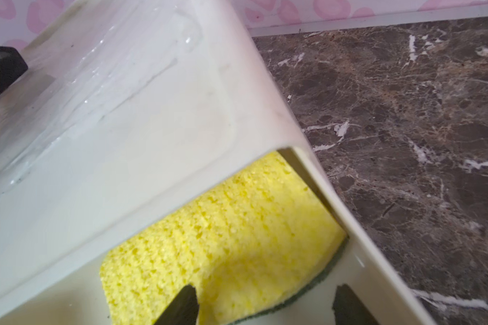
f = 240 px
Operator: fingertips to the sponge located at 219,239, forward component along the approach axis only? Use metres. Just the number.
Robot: 0.021
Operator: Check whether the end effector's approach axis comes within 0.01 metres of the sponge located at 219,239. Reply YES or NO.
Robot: NO
